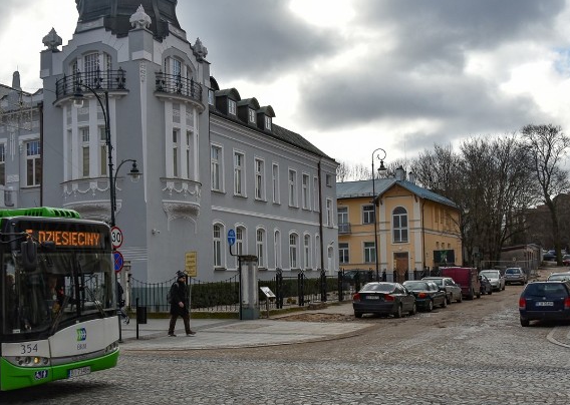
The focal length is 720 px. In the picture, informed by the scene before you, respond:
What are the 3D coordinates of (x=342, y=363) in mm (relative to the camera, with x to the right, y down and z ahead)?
(1201, 3355, 14995)

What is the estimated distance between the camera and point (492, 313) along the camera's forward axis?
1218 inches

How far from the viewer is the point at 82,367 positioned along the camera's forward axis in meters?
10.9

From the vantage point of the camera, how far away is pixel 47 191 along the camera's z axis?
3427cm

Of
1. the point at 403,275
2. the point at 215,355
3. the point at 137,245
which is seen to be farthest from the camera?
the point at 403,275

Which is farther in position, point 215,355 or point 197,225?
point 197,225

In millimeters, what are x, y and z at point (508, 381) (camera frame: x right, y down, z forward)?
(3719, 2989, 12121)

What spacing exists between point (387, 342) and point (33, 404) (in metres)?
11.3

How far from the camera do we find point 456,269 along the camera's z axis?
43941 mm

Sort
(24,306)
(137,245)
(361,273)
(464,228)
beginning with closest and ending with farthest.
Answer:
(24,306) < (137,245) < (361,273) < (464,228)

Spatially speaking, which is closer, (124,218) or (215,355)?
(215,355)

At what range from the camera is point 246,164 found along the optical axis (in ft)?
136

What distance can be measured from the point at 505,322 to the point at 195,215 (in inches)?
597

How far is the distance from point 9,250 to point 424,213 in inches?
2379

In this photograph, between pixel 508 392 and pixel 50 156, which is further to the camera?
pixel 50 156

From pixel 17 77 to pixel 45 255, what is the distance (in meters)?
35.7

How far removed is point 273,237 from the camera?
43.9 meters

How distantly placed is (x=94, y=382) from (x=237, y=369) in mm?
2887

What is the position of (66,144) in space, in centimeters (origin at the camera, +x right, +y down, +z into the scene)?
(-994, -263, 3266)

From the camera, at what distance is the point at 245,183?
41099 millimetres

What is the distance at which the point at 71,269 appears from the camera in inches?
430

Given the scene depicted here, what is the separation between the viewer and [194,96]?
3445 centimetres

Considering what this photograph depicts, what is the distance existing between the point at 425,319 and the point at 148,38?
55.9ft
